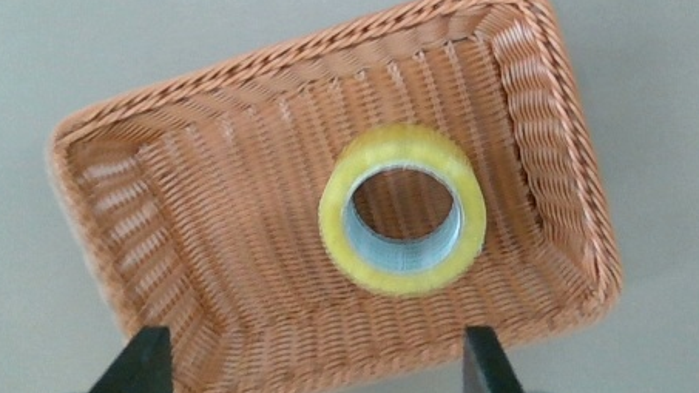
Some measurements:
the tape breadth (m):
0.11
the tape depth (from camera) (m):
0.41
